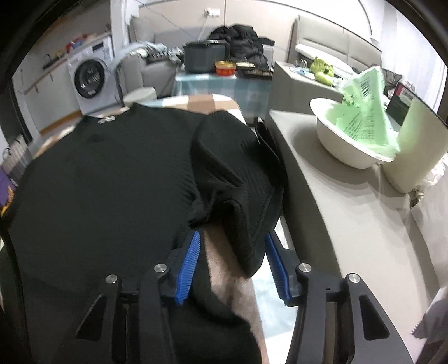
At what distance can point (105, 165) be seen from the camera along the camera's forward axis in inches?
9.41

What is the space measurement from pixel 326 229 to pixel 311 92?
0.570m

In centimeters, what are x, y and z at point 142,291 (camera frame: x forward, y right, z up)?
(5.8, -3.8, -4.3)

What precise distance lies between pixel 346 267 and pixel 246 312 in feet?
0.343

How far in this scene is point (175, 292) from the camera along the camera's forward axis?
2.51 inches

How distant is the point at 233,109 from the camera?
386 mm

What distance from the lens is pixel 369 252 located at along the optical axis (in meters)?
0.131

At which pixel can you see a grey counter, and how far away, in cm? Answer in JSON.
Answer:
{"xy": [350, 213], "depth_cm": 16.0}

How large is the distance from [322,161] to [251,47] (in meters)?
1.353

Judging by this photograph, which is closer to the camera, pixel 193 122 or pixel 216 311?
pixel 216 311

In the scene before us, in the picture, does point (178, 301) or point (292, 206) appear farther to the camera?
point (292, 206)

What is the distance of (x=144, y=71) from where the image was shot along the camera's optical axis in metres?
1.211

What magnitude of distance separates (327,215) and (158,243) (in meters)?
0.183

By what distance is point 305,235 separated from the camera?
192mm

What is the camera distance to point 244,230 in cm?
15.6

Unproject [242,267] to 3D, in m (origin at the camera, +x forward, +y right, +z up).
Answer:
(0.159, 0.012, -0.075)

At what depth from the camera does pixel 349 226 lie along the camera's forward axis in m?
0.150

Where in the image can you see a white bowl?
(344, 140)

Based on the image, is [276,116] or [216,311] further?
[276,116]
